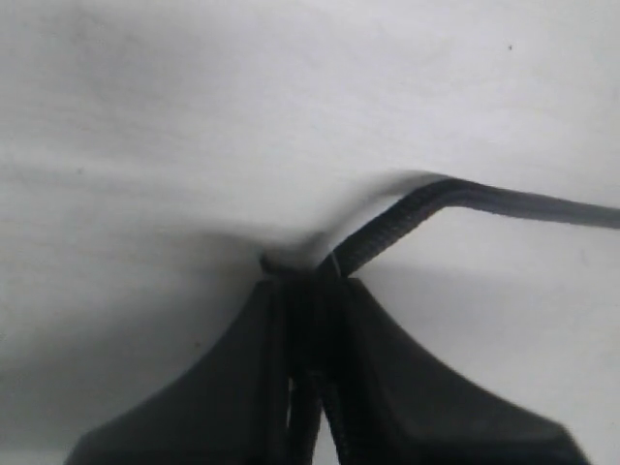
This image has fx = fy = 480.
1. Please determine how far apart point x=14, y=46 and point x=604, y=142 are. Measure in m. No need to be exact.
About 0.16 m.
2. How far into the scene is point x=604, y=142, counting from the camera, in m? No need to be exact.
Depth: 0.15 m.
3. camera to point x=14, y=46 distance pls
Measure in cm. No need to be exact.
I'd estimate 10 cm.
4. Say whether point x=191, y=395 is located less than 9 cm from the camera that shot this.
Yes.
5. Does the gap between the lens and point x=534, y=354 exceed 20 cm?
No.
